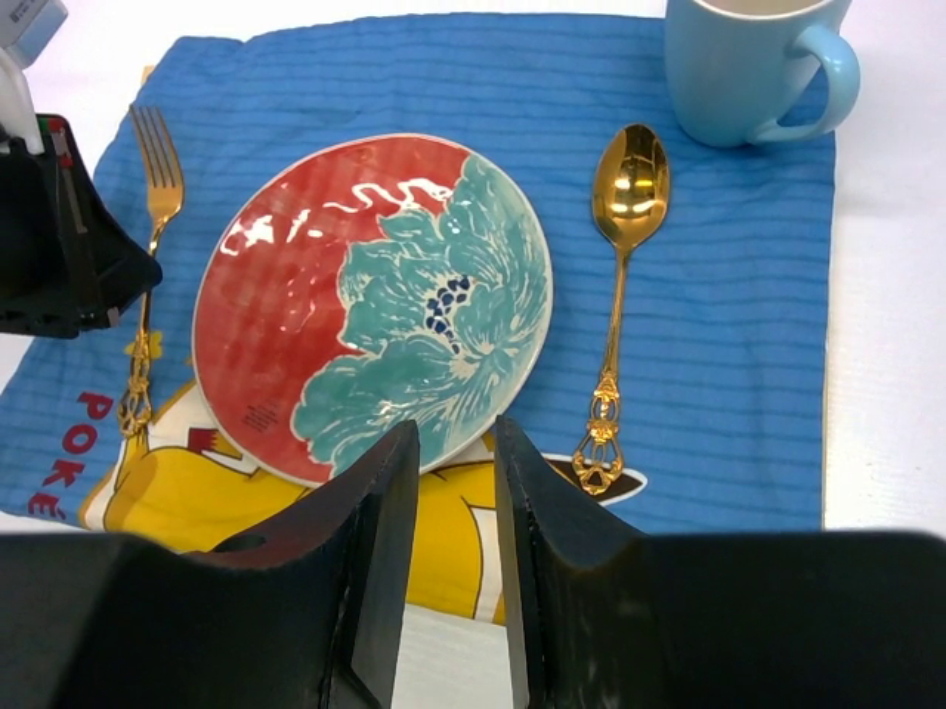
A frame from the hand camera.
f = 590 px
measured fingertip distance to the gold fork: 365 mm
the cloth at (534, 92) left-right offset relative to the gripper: right 44 mm
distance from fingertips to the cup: 230 mm
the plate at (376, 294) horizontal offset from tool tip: left 53 mm
